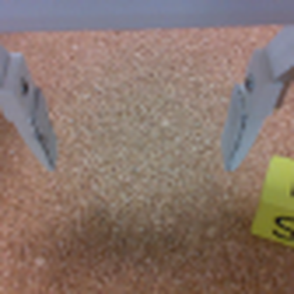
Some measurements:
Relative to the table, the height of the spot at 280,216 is 1.0 inches.
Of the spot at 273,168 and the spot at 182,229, the spot at 273,168 is higher.
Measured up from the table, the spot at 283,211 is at 1.2 inches.
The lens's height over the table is 7.9 inches.
